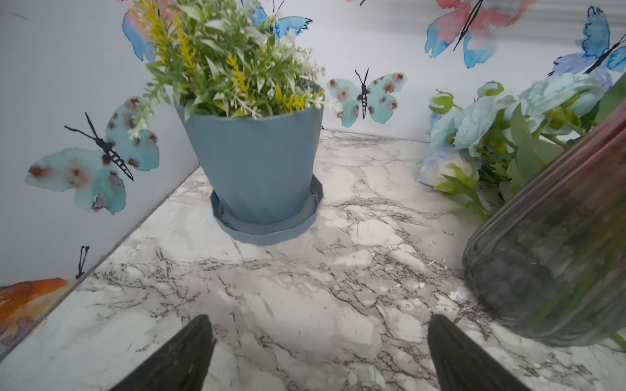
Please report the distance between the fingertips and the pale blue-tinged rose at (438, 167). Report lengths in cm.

about 27.5cm

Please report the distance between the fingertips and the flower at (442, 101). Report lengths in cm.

about 33.6cm

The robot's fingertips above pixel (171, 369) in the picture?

yes

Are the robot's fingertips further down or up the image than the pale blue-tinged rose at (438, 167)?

down

